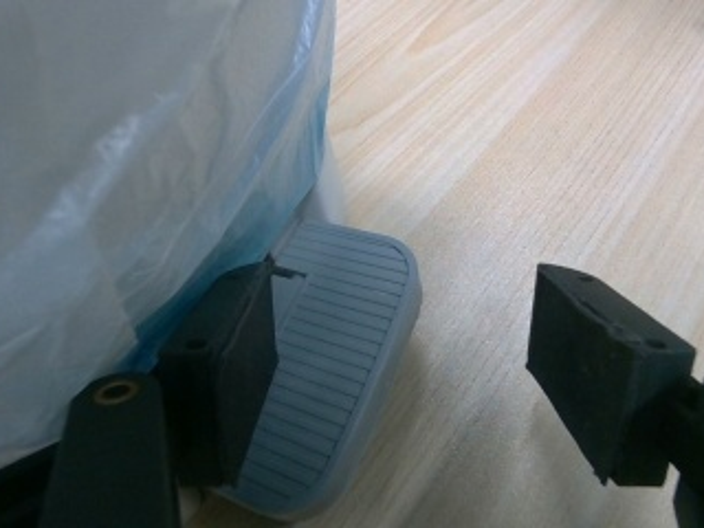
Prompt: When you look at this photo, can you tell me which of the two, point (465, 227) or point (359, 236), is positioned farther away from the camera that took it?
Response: point (465, 227)

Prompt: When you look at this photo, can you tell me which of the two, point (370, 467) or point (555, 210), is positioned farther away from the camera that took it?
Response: point (555, 210)

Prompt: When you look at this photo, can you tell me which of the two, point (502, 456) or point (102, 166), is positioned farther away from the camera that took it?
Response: point (502, 456)

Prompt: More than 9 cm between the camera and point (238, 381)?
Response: No.

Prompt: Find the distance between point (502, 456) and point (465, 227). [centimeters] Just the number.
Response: 7.2

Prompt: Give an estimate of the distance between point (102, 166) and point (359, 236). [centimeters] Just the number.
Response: 5.7

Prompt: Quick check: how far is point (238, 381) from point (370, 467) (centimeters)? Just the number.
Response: 5.8

